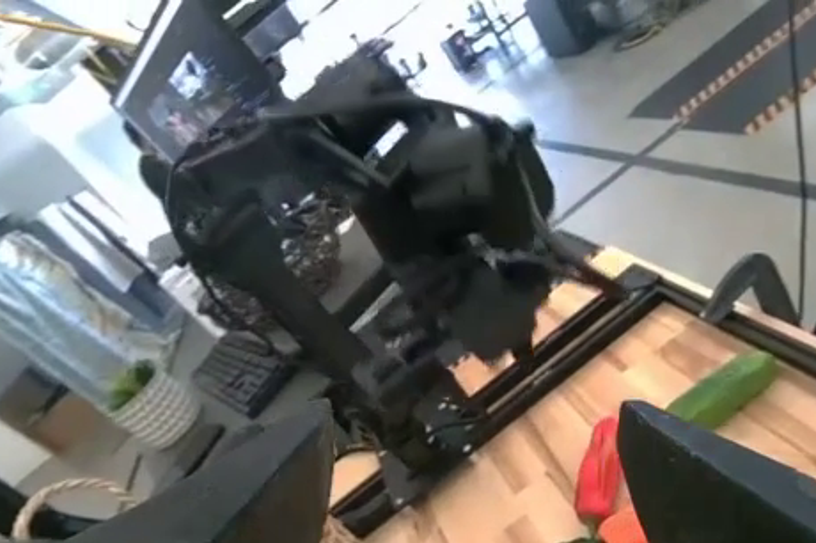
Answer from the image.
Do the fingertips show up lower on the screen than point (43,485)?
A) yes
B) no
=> B
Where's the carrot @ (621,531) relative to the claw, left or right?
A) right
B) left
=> A
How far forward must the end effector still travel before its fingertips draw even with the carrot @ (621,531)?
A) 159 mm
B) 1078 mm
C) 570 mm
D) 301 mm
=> D
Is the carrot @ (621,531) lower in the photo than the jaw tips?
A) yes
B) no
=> A
